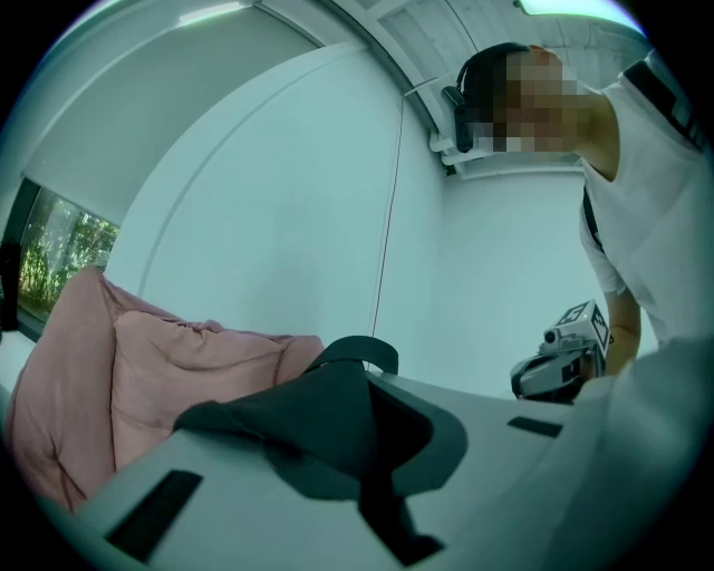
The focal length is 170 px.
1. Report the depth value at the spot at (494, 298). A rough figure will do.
984 millimeters
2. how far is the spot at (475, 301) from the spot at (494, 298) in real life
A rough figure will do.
138 millimeters
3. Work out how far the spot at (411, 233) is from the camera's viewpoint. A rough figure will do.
942 millimeters
